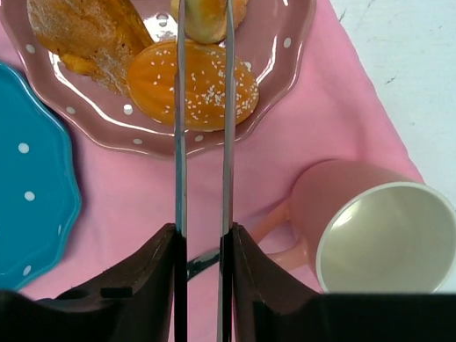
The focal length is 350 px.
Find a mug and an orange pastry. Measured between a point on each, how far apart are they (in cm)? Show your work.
Mug: pixel (378, 232), depth ≈ 25.4 cm
Orange pastry: pixel (153, 68), depth ≈ 19.9 cm
Difference in the image plane ≈ 18.6 cm
Depth difference = 25.4 − 19.9 = 5.5 cm
Total distance = √(difference in the image plane² + depth difference²) = √(18.6² + 5.5²) = 19.4 cm
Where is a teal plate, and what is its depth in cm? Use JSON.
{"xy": [9, 195], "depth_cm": 25.9}
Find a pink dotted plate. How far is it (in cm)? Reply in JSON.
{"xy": [272, 34], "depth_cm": 23.6}
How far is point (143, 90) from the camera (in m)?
0.204
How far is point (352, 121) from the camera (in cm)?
26.1
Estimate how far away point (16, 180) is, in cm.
25.6
